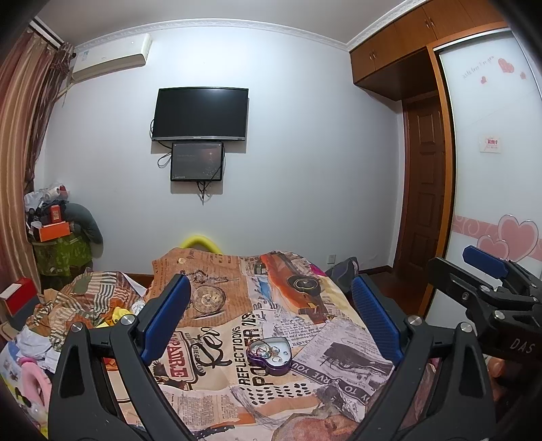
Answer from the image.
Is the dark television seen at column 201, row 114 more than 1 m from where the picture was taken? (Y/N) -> Y
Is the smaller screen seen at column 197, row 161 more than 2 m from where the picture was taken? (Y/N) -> N
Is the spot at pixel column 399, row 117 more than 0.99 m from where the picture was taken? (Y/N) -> Y
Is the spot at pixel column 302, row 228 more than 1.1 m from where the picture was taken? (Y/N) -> Y
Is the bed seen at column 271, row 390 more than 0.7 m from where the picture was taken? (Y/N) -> N
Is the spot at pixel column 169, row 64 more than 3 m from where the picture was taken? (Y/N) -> N
